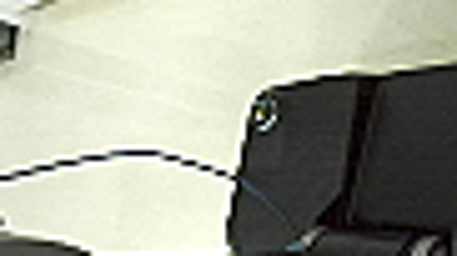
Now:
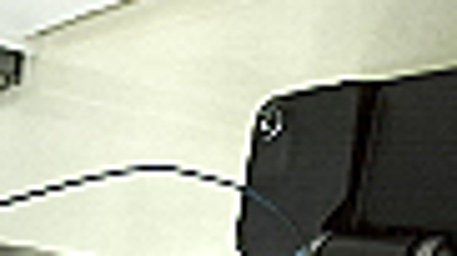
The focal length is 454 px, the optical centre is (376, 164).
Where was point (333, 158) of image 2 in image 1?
[329, 150]
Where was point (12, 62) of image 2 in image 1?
[7, 37]
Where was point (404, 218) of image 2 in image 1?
[400, 214]
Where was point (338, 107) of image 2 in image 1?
[335, 101]
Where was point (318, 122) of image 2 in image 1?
[315, 113]
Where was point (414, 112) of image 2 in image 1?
[413, 106]
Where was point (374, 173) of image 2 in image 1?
[370, 166]
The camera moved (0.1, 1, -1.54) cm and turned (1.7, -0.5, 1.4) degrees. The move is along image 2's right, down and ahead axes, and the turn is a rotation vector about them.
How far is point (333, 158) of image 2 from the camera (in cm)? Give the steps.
Match in image 1: (329, 150)
Lens distortion: small
Without the rotation = (329, 150) rotated by (-1.7, 0.5, -1.4) degrees = (333, 165)
Disparity in y = 165 - 158 = 7 px, too small to triangulate
Depth by eye ≈ 68.5 cm
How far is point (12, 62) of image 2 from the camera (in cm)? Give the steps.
Match in image 1: (7, 37)
Lens distortion: small
Without the rotation = (7, 37) rotated by (-1.7, 0.5, -1.4) degrees = (13, 61)
Disparity in x = 13 - 12 = 1 px, too small to triangulate
Depth by eye ≈ 210.0 cm
